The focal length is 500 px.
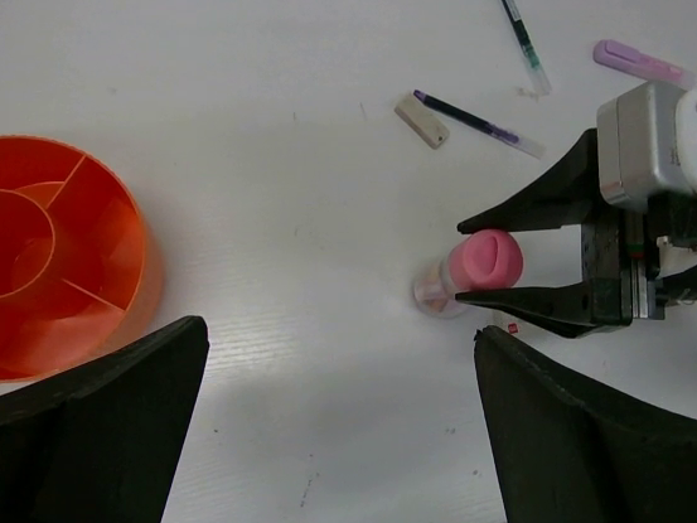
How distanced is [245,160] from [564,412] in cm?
38.5

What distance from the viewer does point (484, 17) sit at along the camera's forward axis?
0.51 metres

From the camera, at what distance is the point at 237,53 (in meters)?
0.45

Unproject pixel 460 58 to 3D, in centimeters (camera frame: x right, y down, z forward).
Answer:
(11.2, -20.2, 49.6)

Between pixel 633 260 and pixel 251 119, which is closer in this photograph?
pixel 633 260

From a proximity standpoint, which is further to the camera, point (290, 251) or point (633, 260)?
point (290, 251)

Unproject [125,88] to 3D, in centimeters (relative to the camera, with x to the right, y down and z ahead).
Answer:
(-18.8, -14.6, 42.3)

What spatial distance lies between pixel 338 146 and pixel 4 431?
0.40 metres

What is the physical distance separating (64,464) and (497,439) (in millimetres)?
95

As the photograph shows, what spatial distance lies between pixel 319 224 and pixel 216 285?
0.10m

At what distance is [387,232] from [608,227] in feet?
0.71

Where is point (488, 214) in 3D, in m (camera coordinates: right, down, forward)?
(0.089, -0.029, 0.313)

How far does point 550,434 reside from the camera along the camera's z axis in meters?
0.09

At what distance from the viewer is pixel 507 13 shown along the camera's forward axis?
20.49 inches

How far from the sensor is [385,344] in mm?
416

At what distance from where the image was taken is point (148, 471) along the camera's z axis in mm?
111

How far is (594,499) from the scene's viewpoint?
7.2cm

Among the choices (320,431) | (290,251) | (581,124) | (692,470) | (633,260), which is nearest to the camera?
(692,470)

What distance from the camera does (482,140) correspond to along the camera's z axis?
0.48 meters

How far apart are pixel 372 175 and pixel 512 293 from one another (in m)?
0.20

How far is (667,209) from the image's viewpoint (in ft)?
0.59

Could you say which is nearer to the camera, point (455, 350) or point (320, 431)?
point (320, 431)

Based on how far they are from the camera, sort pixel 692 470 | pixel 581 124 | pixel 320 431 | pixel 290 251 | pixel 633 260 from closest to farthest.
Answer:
pixel 692 470
pixel 633 260
pixel 320 431
pixel 290 251
pixel 581 124
